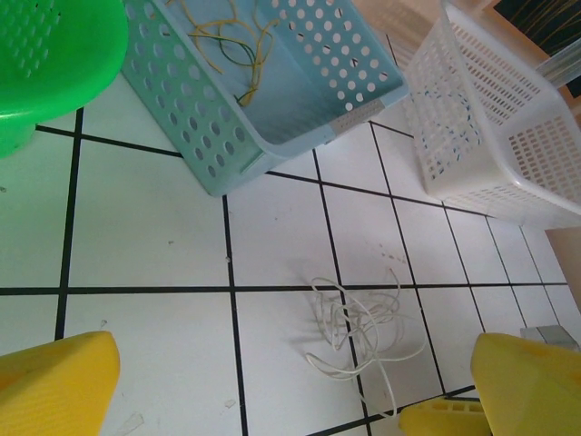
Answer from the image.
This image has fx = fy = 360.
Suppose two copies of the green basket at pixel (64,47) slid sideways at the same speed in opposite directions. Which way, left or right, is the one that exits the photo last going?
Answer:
right
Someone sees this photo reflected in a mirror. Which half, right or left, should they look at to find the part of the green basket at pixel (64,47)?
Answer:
right
